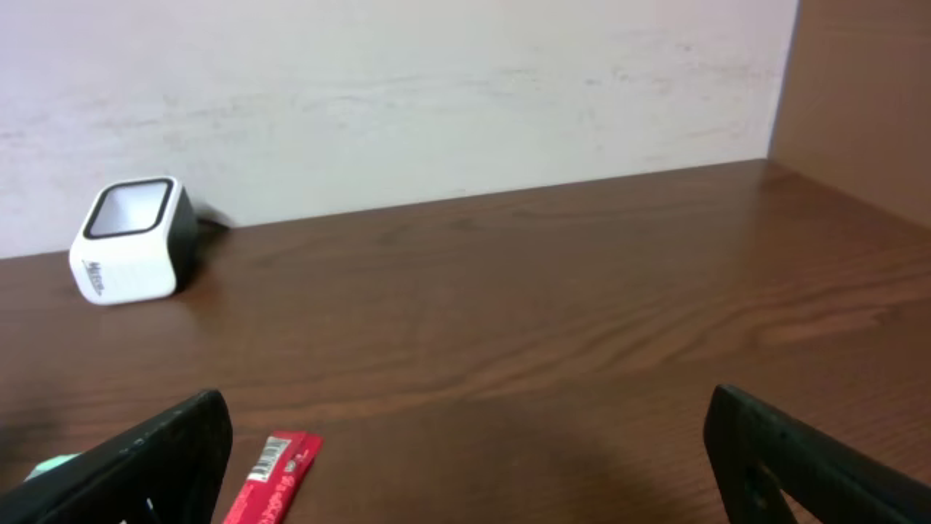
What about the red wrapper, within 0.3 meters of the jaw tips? yes
